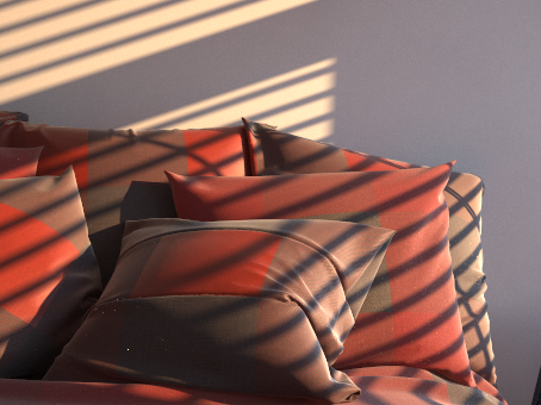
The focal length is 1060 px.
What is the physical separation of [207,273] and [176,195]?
0.52 meters

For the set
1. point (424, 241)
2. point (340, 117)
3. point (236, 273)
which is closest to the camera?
point (236, 273)

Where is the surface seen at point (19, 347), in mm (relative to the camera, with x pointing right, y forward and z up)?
(-512, 2224, -296)

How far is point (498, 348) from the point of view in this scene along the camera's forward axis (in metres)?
3.32

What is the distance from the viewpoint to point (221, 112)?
3.13 metres

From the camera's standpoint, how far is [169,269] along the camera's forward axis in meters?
2.22

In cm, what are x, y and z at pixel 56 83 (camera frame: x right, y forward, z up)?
(-61, 306, 34)

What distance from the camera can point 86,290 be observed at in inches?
94.1

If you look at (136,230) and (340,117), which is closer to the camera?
(136,230)

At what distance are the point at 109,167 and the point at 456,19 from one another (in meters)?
1.17

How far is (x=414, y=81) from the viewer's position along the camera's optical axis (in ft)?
10.5

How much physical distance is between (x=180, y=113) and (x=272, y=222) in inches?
32.9

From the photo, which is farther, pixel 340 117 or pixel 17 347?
pixel 340 117

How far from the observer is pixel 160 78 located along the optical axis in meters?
3.10

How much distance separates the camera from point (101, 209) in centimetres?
268

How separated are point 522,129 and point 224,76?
941 mm

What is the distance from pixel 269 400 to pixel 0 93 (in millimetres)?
1413

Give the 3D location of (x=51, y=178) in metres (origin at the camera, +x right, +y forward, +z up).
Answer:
(-0.54, 2.67, 0.06)

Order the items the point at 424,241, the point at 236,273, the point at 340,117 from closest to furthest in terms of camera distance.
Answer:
the point at 236,273
the point at 424,241
the point at 340,117

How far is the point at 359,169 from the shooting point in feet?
9.43

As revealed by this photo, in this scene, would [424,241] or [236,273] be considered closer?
[236,273]

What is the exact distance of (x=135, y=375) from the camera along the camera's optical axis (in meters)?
2.10

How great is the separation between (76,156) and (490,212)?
4.24 feet
